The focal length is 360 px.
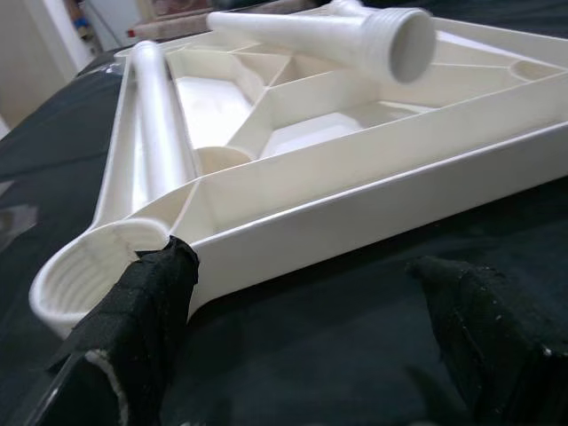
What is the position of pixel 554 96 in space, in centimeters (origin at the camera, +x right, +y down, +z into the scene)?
(13.3, -5.9, 17.8)

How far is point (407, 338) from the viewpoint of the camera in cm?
12.7

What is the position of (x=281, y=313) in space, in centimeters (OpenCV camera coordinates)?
(-0.2, 4.0, 14.3)

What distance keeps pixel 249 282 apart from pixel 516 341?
100 mm

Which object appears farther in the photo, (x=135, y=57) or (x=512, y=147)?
(x=135, y=57)

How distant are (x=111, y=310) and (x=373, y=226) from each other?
106 millimetres

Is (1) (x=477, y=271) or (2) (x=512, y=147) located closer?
(1) (x=477, y=271)

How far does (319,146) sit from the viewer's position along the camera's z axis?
0.512 ft

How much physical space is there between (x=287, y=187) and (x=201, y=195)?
38mm

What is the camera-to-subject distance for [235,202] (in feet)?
0.523

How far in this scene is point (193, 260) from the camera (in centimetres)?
10.3

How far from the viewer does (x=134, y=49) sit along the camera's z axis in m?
0.451

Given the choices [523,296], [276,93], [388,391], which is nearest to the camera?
[523,296]

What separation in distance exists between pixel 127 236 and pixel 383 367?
0.098m

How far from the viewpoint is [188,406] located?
120 millimetres

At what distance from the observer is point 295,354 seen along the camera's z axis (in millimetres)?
129

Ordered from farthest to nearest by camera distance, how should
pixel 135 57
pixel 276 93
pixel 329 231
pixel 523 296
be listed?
pixel 135 57 → pixel 276 93 → pixel 329 231 → pixel 523 296

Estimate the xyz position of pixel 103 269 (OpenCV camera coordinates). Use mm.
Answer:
(-64, 19, 125)

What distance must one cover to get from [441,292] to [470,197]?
0.084 metres

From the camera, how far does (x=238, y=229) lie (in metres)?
0.126

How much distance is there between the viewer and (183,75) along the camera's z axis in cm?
42.3

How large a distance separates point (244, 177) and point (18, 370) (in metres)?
0.121
